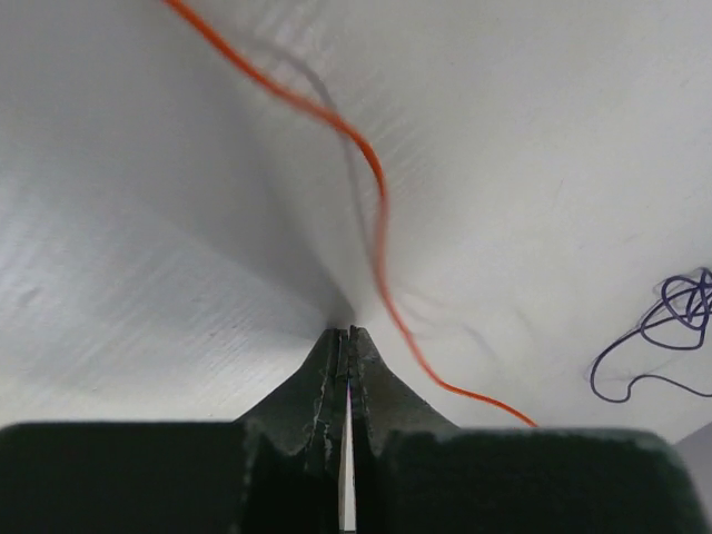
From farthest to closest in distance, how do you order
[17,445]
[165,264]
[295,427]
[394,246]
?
[394,246]
[165,264]
[295,427]
[17,445]

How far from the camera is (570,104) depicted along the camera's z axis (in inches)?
4.77

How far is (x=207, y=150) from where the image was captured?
9.1 centimetres

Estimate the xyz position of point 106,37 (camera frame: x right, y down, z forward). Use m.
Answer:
(-0.037, -0.034, 0.071)

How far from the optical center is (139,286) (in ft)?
0.356

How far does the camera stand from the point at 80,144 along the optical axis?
0.081 meters

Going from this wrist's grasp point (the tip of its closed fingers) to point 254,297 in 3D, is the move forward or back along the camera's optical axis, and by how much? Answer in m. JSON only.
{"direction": "back", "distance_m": 0.023}

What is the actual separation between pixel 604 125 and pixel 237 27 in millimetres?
103

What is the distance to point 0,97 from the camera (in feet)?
0.233

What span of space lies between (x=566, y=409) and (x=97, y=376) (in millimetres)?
331

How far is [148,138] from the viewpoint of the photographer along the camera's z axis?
0.278 ft

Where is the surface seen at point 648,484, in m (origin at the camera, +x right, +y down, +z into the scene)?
(0.019, 0.014, 0.031)

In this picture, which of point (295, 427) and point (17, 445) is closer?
point (17, 445)

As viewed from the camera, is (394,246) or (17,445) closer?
(17,445)

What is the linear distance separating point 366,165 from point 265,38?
3.7 cm

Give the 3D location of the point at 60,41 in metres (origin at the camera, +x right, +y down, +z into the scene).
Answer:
(-0.043, -0.033, 0.069)

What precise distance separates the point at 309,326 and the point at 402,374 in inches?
2.57

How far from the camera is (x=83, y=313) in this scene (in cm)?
10.8

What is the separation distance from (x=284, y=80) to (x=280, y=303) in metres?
0.064

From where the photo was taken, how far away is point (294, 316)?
0.139 metres

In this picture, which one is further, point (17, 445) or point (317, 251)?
point (317, 251)

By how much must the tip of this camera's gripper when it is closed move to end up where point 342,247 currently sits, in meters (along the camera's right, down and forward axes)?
(-0.001, -0.025, -0.023)

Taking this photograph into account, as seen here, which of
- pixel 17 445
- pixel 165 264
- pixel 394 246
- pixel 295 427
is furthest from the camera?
pixel 394 246

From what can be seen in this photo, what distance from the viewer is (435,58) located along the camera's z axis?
3.80 inches

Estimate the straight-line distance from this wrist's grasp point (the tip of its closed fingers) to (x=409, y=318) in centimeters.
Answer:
2.8

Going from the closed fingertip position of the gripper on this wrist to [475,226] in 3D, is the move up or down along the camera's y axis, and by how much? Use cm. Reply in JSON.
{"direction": "up", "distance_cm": 3.2}

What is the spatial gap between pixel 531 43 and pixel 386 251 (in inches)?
2.40
